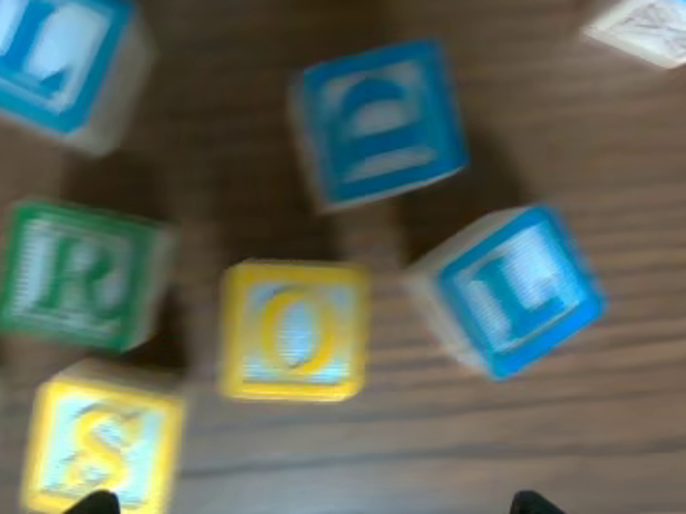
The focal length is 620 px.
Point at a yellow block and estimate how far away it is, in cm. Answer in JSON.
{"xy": [293, 300], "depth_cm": 13.7}
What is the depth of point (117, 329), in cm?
13.7
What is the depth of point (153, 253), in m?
0.14
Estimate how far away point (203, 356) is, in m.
0.17
